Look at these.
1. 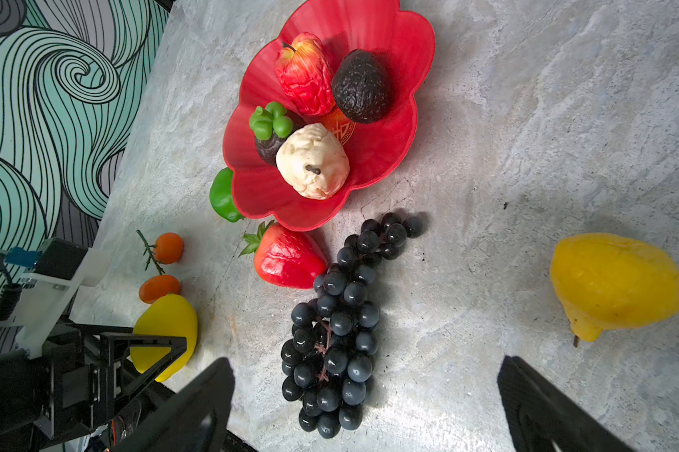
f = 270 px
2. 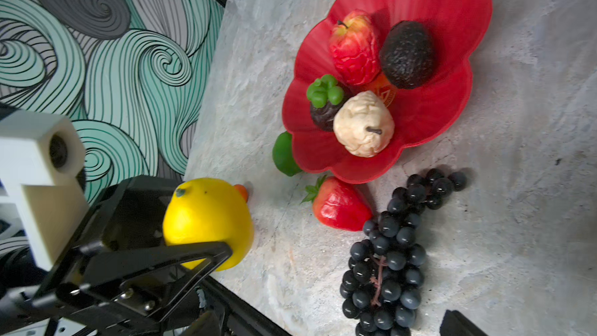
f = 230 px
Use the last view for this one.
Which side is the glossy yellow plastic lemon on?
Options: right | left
left
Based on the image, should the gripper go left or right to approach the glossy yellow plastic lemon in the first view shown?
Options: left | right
left
